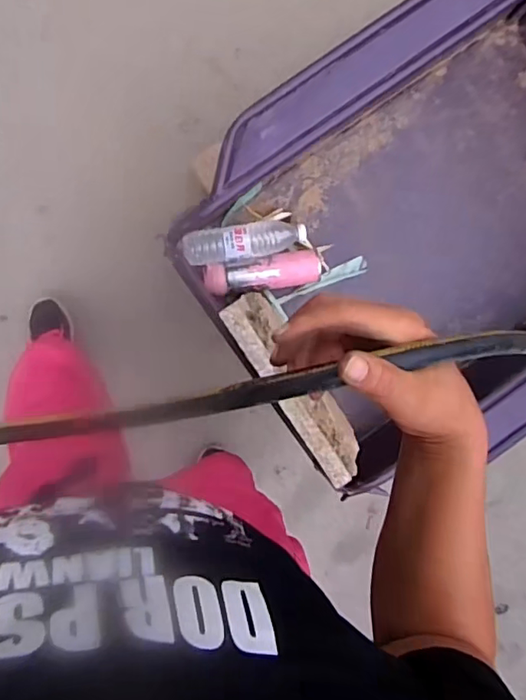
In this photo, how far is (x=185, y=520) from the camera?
30.8 centimetres

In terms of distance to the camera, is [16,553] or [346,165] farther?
[346,165]

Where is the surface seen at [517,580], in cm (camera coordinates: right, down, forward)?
(72.4, 65.6, 158.3)

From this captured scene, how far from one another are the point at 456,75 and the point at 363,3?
0.468m

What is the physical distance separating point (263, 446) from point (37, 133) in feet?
3.070

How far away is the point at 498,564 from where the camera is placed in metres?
1.606

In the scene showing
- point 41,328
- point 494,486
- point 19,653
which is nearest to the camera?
point 19,653

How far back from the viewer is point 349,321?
319 millimetres

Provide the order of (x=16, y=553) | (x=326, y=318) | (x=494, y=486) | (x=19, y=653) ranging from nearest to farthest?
(x=19, y=653) < (x=16, y=553) < (x=326, y=318) < (x=494, y=486)

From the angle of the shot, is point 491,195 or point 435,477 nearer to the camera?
point 435,477

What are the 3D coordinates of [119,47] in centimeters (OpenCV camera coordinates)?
(-34.4, -72.8, 133.8)

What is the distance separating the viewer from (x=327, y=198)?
40.59 inches

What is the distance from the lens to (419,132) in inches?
40.75

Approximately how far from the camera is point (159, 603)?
0.845ft

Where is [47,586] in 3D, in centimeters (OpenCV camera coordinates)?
(-10.1, 11.0, 25.9)

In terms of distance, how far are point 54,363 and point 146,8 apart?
0.897m

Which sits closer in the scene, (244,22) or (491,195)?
(491,195)

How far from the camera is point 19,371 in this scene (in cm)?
113.5

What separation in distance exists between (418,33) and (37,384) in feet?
3.017

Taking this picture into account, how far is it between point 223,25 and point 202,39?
0.207 ft

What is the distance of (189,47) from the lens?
1.362m

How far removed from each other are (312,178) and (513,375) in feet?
1.610

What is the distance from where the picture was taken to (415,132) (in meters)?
1.034
